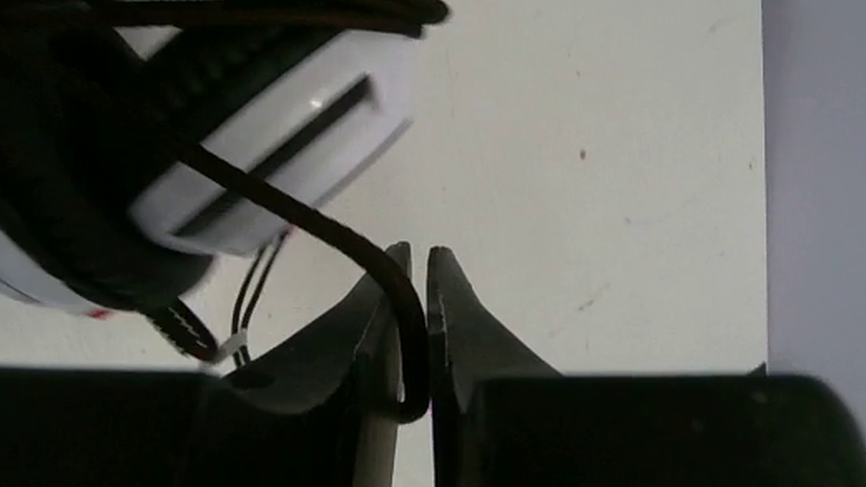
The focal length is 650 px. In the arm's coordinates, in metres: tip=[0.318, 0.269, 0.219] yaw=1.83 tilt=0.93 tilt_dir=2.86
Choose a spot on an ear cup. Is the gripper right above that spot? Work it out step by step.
Ear cup: pixel (30, 143)
Going straight down, the gripper lands at: (197, 174)
Error right in the picture ≈ -0.072 m
Error up in the picture ≈ 0.024 m
Picture right, in the arm's axes = (cos(yaw), sin(yaw)) = (cos(1.83), sin(1.83)) = (-0.256, 0.967)
Picture up, in the arm's axes = (-sin(yaw), cos(yaw)) = (-0.967, -0.256)
Move = error right · picture right + error up · picture up = -0.072 · (-0.256, 0.967) + 0.024 · (-0.967, -0.256) = (-0.005, -0.076) m
New position = tip + move = (0.318, 0.269) + (-0.005, -0.076) = (0.313, 0.193) m
Distance to move = √((-0.005)² + (-0.076)²) = 0.076 m
Lined up (within 0.02 m)? 0.076 ≥ 0.02, so no
